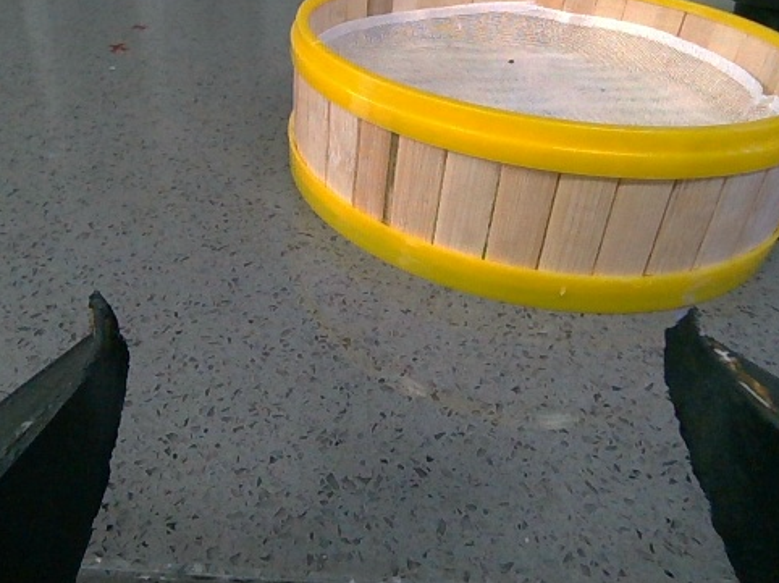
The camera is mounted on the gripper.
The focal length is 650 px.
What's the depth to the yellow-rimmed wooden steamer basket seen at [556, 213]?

Roughly 20.0 cm

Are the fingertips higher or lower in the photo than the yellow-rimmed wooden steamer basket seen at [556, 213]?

Lower

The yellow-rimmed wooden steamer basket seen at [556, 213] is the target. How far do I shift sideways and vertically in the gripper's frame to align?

Right: 6.1 cm, down: 3.1 cm

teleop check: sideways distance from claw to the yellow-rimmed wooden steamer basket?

Right: 6.1 cm

